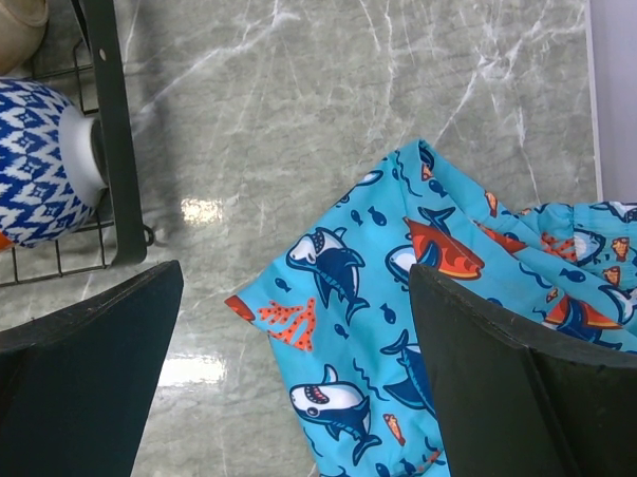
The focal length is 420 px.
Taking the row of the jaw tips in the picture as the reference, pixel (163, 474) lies below it.
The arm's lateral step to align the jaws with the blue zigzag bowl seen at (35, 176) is 16 cm to the left.
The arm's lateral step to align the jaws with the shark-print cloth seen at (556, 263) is 17 cm to the right.
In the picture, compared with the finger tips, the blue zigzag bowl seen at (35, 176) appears higher.
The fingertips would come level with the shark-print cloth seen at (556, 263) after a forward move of 8 cm.
